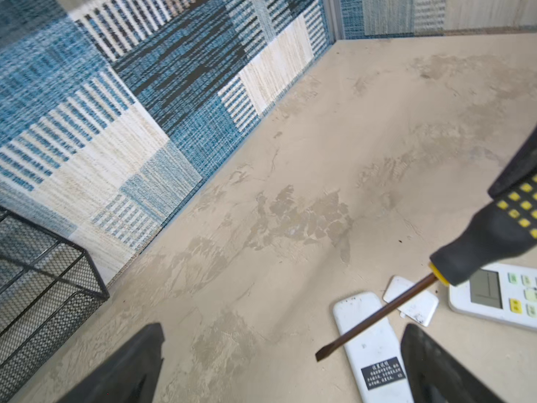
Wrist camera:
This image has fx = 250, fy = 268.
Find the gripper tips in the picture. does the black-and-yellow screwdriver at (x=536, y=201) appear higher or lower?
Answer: Higher
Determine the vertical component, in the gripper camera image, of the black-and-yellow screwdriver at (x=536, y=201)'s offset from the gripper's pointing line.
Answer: 3.7 centimetres up
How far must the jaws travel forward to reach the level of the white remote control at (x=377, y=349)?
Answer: Approximately 9.7 centimetres
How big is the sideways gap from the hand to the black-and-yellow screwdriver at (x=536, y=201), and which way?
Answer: 11.4 centimetres right
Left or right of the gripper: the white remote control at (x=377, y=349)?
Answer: Right
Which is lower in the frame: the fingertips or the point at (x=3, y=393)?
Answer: The point at (x=3, y=393)
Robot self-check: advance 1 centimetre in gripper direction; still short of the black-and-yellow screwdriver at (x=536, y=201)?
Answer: Yes
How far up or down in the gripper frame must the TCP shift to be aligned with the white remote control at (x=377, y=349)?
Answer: 15.6 centimetres down
